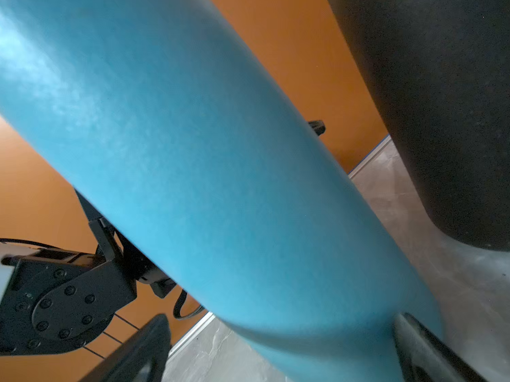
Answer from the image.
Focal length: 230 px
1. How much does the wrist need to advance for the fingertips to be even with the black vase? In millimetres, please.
42 millimeters
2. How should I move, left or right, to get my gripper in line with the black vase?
Right
